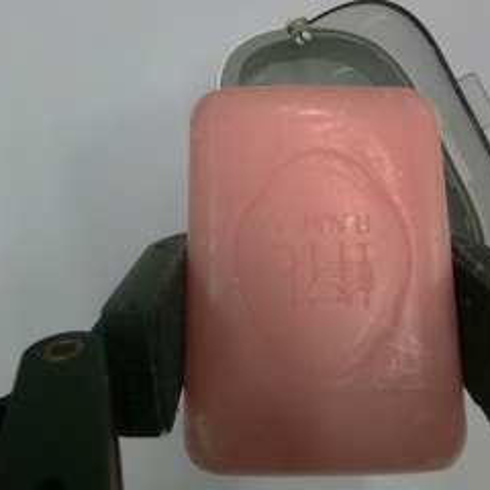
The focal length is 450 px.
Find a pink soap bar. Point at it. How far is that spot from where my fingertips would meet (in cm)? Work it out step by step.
Where the fingertips would meet: at (314, 270), depth ≈ 11.2 cm
Pink soap bar: at (323, 382), depth ≈ 8.2 cm
Forward = object depth − fingertip depth = 8.2 − 11.2 = -3.0 cm
Right of the fingertips ≈ -0.1 cm
Down from the fingertips ≈ 1.9 cm
Distance = √(forward² + right² + down²) = √((-3.0)² + (-0.1)² + 1.9²) = 3.6 cm
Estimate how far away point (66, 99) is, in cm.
22.4
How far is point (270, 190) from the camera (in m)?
0.09
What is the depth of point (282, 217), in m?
0.09
